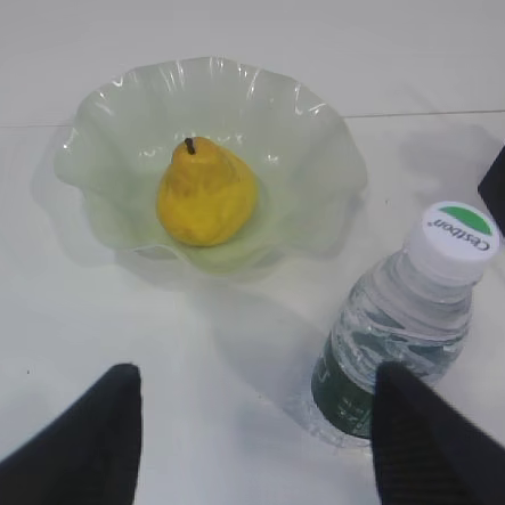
What's the forward offset of the yellow pear from the fingertips along the tool axis, in cm?
Answer:
26.1 centimeters
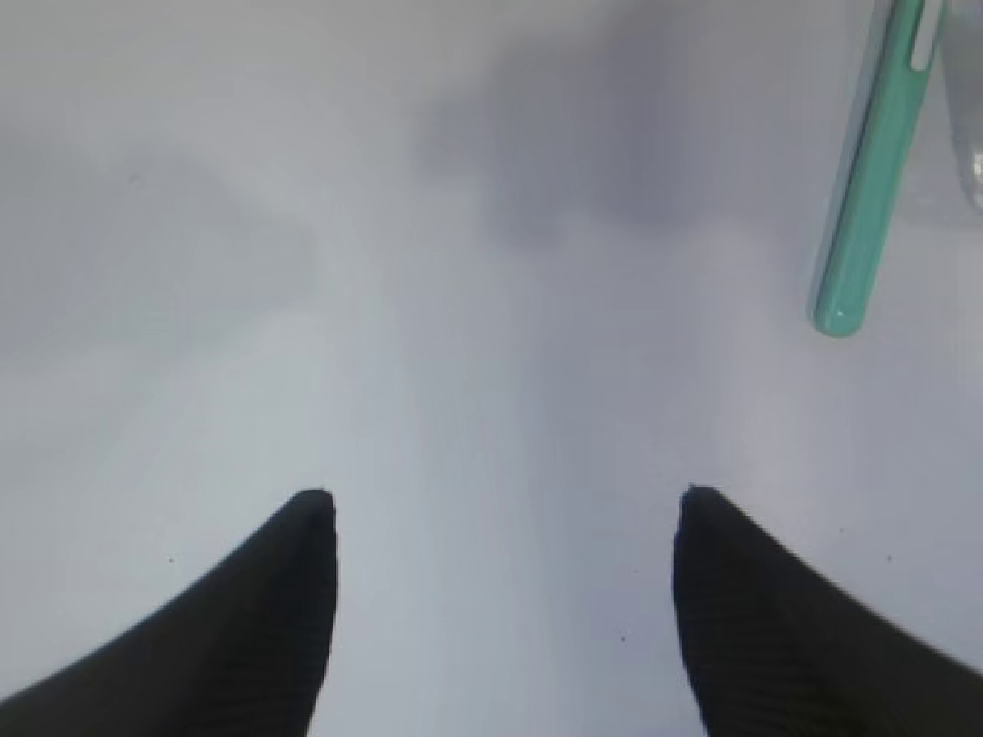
What's the forward offset of the green pen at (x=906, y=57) from the fingertips along the tool axis, in cm?
Answer:
17.2 centimeters
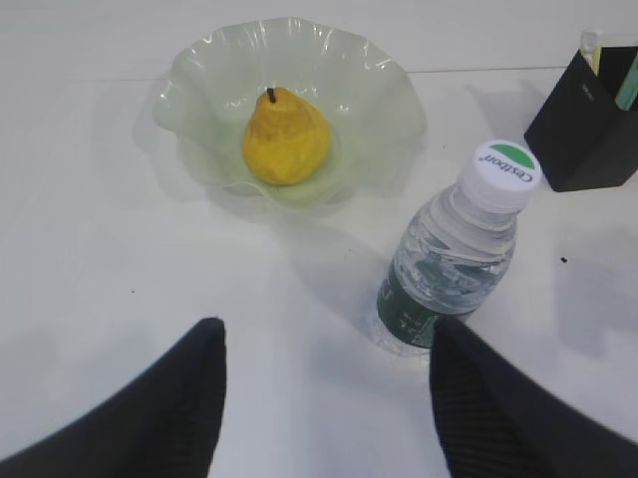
What's the forward offset of the yellow pear from the fingertips along the tool axis, in cm?
Answer:
26.9 centimeters
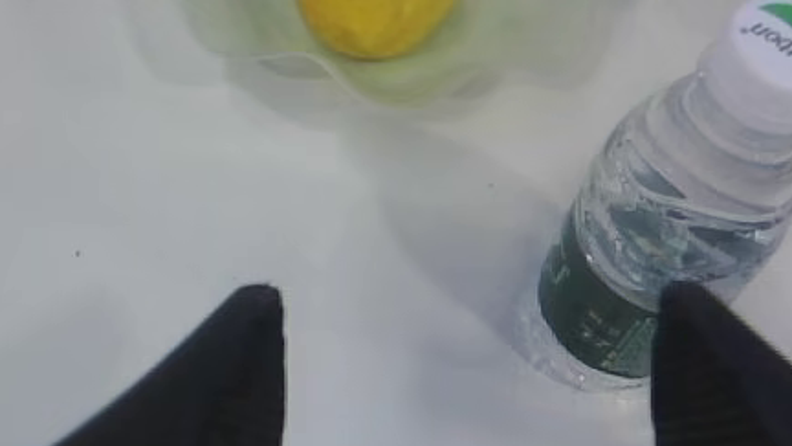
What's the forward offset of the bottle at (x=686, y=199) from the fingertips along the tool axis, in cm?
Answer:
12.0 centimeters
